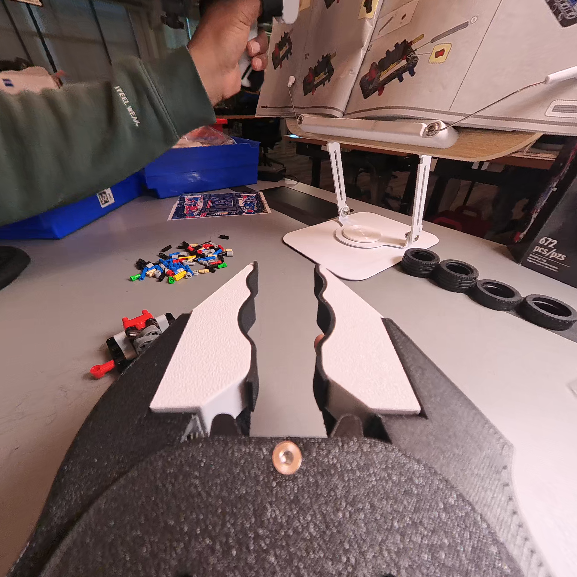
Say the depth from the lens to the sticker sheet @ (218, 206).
Approximately 53.4 cm.

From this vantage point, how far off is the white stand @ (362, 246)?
Depth: 37.0 cm.

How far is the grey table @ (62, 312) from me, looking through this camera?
Close to 25.7 cm.

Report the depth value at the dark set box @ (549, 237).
The dark set box @ (549, 237) sits about 31.1 cm away.

